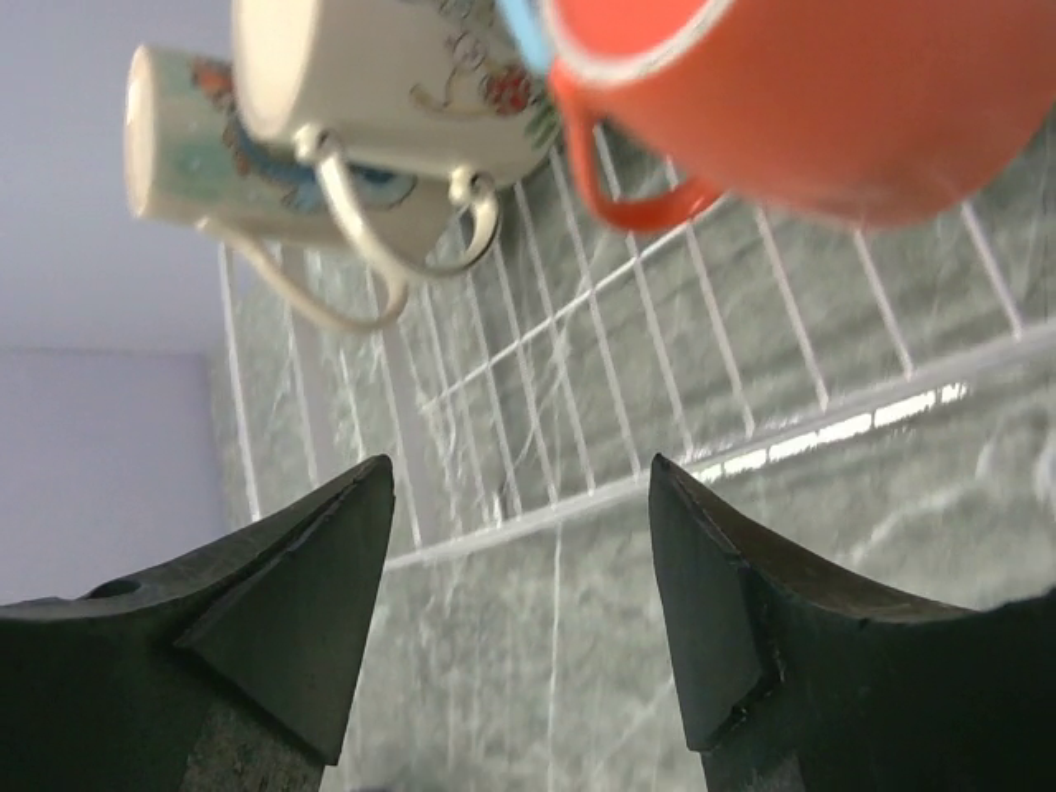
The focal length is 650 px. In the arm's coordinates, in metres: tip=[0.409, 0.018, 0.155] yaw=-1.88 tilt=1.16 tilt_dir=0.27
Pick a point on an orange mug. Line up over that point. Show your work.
Orange mug: at (848, 111)
Spot straight below the gripper: (831, 442)
Offset right in the picture: about 0.060 m
Offset up in the picture: about 0.073 m
Picture right, in the arm's axes = (cos(yaw), sin(yaw)) = (cos(-1.88), sin(-1.88)) = (-0.304, -0.953)
Picture up, in the arm's axes = (-sin(yaw), cos(yaw)) = (0.953, -0.304)
Move = offset right * picture right + offset up * picture up = 0.060 * (-0.304, -0.953) + 0.073 * (0.953, -0.304) = (0.051, -0.079) m
New position = tip + move = (0.409, 0.018) + (0.051, -0.079) = (0.460, -0.061) m
Length of the move = sqrt(0.051^2 + (-0.079)^2) = 0.094 m
Lined up already (within 0.02 m)? 0.094 >= 0.02, so no
